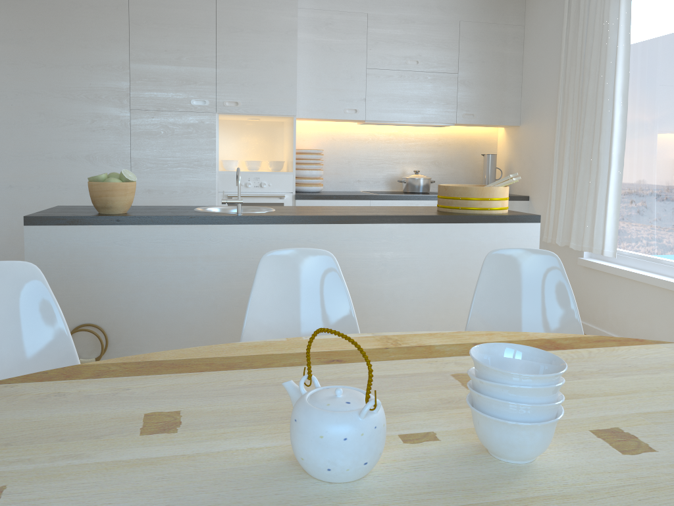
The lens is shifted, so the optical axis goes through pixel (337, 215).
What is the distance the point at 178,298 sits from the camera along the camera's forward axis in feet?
8.50

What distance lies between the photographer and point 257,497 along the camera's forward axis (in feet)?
2.65

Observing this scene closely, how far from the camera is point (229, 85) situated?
4300 mm

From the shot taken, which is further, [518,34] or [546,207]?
[518,34]

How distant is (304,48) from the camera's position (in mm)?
4599

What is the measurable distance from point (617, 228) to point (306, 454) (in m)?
3.55

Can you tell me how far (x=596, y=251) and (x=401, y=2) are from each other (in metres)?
2.46

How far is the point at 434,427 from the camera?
1.03 metres

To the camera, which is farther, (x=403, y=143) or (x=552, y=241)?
(x=403, y=143)

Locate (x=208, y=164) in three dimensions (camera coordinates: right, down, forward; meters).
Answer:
(-0.95, -0.38, 4.32)

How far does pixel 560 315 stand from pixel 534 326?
3.8 inches

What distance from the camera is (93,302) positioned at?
8.24 ft

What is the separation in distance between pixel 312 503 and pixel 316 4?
4.32m

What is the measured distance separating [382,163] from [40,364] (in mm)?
3894

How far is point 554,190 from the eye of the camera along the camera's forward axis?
176 inches

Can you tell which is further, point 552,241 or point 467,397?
point 552,241

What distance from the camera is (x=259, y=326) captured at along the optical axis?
1.91 meters

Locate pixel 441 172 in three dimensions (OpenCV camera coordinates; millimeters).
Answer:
(961, -404, 5369)

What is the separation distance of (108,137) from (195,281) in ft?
6.65

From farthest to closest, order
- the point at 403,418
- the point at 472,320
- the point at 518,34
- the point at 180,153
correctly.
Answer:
the point at 518,34 > the point at 180,153 > the point at 472,320 > the point at 403,418

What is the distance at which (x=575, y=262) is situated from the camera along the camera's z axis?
4.33 metres

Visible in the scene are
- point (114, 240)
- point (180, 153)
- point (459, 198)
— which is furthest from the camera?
point (180, 153)

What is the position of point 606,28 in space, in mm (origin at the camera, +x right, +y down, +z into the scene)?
(1797, -1249, 3883)
